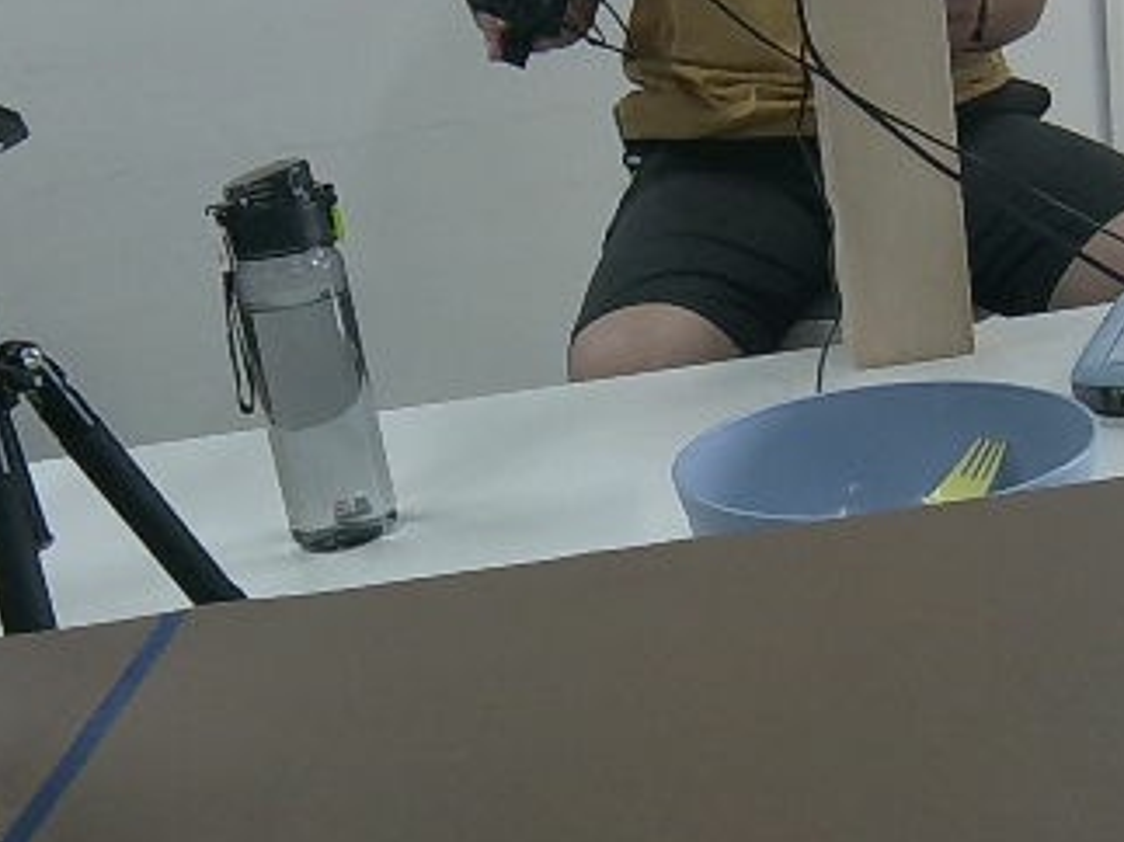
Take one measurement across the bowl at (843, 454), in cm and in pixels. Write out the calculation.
Actual size ≈ 19.6 cm
Edges: (673, 479), (1089, 417)
Size in pixels = √((1089 − 673)² + (479 − 417)²) = 421 px
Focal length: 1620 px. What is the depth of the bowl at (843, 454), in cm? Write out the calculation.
Distance from the camera = focal length × actual size / size in pixels = 1620 × 19.6 / 421 = 75.4 cm
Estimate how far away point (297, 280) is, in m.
0.951
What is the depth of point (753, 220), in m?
1.492
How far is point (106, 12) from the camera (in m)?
2.290
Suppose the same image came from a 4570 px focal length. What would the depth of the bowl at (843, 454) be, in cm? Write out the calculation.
Distance from the camera = focal length × actual size / size in pixels = 4570 × 19.6 / 421 = 212.8 cm
